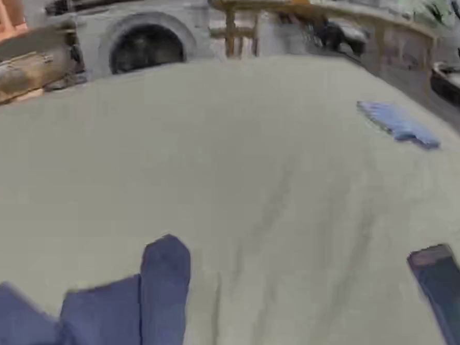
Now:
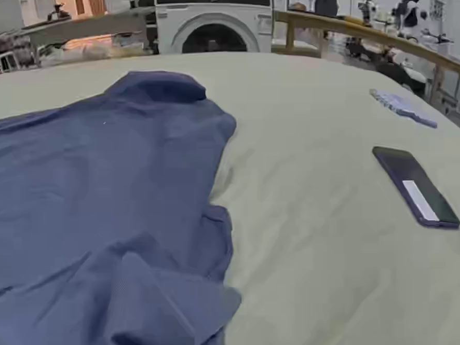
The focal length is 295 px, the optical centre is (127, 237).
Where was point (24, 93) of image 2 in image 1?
out of view
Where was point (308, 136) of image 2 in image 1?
[323, 258]
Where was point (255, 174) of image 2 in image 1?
out of view
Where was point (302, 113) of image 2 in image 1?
[302, 194]
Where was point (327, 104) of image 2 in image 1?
[323, 156]
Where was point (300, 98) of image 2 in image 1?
[287, 153]
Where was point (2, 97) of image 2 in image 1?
out of view
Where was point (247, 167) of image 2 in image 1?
out of view
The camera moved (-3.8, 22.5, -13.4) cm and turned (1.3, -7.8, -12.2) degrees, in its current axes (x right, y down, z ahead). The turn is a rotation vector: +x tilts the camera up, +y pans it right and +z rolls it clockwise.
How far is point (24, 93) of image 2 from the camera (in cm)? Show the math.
Same point in image 1: out of view, so can't triangulate
Depth by eye ≈ 72.6 cm
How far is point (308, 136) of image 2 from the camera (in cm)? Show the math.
Same point in image 1: (323, 258)
Lens distortion: too large to triangulate
Depth by eye ≈ 37.0 cm
